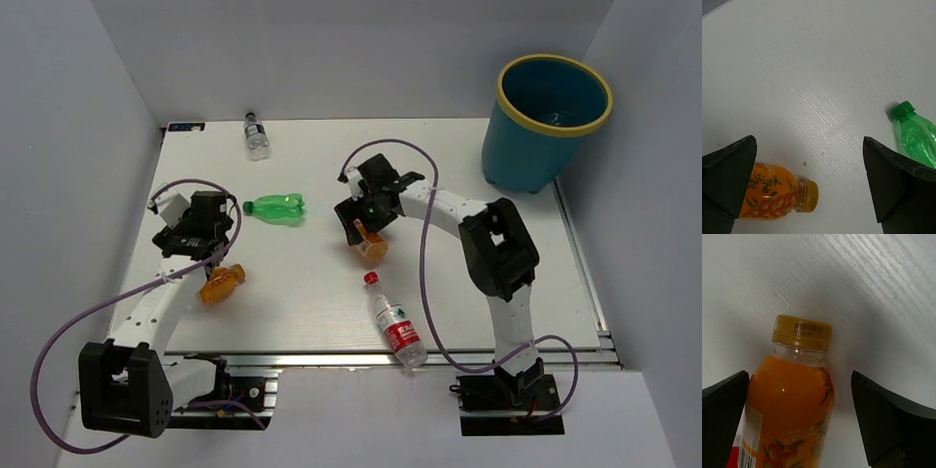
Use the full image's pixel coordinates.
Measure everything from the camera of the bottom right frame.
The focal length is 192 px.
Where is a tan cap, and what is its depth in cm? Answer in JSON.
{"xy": [802, 333], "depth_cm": 11.5}
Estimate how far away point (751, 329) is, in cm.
16.3
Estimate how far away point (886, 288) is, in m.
0.132
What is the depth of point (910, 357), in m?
0.146
